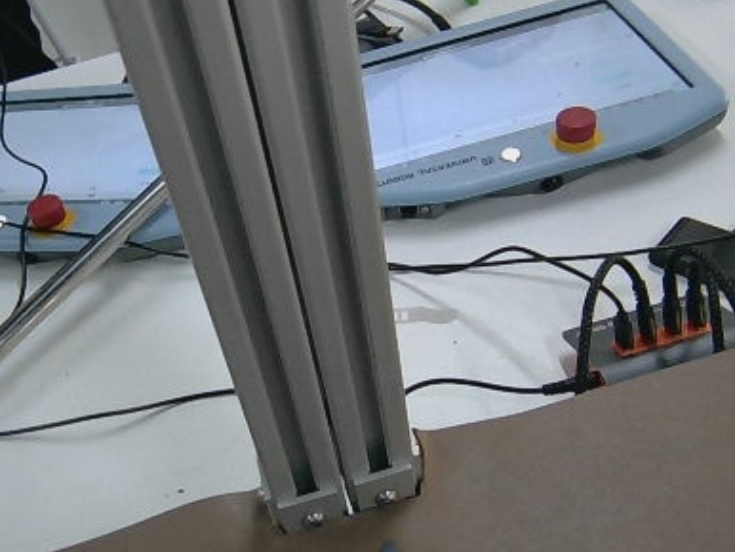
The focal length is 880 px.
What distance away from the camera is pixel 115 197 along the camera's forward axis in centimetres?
71.0

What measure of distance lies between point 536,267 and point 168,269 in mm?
280

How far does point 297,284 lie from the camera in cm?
29.7

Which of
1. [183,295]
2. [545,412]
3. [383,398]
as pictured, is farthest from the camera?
[183,295]

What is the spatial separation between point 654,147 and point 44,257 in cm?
48.0

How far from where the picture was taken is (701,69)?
72.8cm

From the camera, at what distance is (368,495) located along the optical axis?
374mm

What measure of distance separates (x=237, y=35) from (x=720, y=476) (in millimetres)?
274

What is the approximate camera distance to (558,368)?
567 millimetres

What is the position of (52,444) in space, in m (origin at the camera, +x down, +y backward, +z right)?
(0.113, -0.569, -0.211)

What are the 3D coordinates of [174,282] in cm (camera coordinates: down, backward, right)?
(0.5, -67.4, -15.0)

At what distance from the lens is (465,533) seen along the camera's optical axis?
0.372 m

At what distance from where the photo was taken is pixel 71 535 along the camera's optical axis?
20.31 inches

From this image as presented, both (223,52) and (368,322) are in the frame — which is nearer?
(223,52)

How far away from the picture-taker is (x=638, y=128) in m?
0.683

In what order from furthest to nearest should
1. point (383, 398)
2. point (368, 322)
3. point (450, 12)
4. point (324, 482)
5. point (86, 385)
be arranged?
1. point (450, 12)
2. point (86, 385)
3. point (324, 482)
4. point (383, 398)
5. point (368, 322)

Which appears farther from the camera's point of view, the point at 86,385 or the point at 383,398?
the point at 86,385

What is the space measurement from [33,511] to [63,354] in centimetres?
13.5

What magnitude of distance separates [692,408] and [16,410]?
1.428ft

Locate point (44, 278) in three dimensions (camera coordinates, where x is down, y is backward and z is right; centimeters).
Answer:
(0.2, -69.4, -26.1)

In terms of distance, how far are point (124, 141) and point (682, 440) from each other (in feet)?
1.802

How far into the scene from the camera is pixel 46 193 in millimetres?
731

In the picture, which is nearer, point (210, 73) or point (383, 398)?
point (210, 73)
